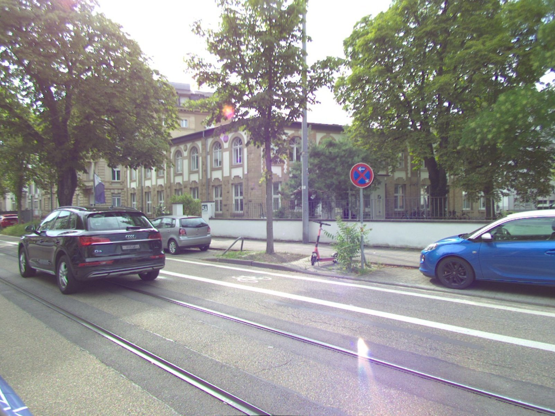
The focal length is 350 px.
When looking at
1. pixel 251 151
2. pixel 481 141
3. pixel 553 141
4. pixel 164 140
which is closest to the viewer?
pixel 553 141

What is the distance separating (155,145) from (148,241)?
1777cm

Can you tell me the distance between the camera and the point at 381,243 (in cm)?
1271

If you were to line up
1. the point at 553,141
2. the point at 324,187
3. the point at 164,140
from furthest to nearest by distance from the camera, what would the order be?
the point at 164,140
the point at 324,187
the point at 553,141

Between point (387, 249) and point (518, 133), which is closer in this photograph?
point (387, 249)

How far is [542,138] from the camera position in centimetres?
1452

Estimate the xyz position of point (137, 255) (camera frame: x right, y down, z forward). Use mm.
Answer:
(-2297, 761, 5622)

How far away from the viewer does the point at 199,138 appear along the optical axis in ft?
96.4

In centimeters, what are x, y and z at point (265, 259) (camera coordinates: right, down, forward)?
(-37, 150, 1029)

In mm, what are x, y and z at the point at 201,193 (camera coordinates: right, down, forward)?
(-6469, -1209, 29260)

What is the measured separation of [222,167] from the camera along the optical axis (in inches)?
1085

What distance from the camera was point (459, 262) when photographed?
681 centimetres

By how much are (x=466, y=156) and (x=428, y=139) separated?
2.07 m

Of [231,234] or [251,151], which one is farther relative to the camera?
[251,151]

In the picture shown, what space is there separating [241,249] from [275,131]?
493 cm

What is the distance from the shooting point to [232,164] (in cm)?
2712

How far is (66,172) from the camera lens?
73.3ft

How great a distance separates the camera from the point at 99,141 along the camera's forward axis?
19.0 m

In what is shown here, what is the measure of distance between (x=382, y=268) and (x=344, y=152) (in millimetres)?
11859

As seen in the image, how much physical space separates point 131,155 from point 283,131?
45.1 ft

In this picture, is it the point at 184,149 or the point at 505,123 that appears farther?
the point at 184,149

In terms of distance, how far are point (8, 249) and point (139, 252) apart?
1457 centimetres

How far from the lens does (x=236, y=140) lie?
27200 mm
